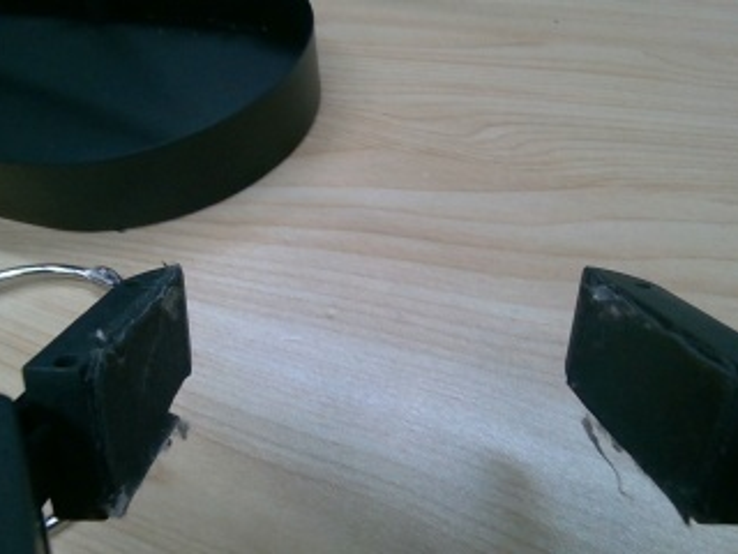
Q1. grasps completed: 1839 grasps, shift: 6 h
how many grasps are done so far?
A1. 1839 grasps

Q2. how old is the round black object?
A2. Can't tell its age from a photo.

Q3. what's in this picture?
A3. An open dark gripper above a pale wooden surface, with a round black shallow container and a bit of curved silver metal on the left.

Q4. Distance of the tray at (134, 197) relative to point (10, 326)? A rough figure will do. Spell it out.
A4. six centimetres

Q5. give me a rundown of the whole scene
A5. Two dark, worn gripper jaws are open over a light wood-grain surface. A round black tray-like object with a raised rim is partly in view at the top left, and a curved shiny metal piece shows behind the left jaw.

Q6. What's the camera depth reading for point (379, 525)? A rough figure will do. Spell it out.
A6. eleven centimetres

